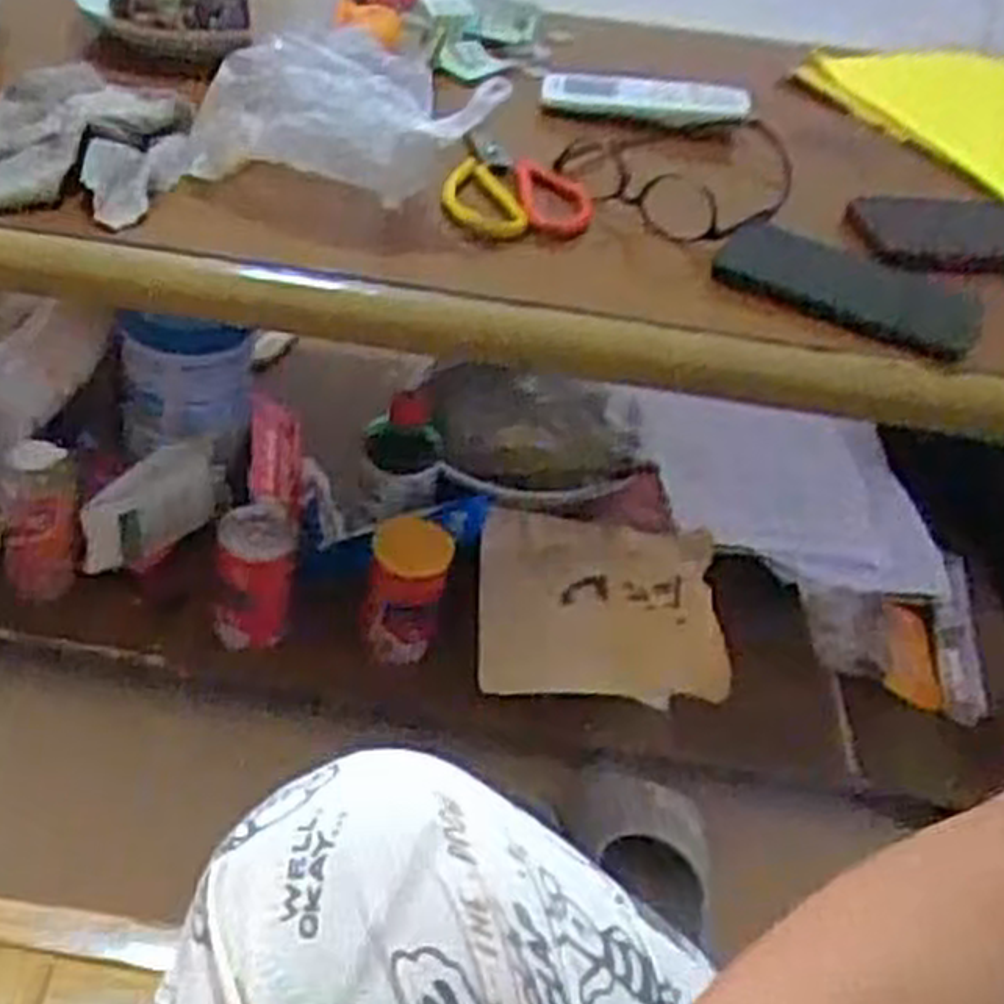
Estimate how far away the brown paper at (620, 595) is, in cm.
103.4
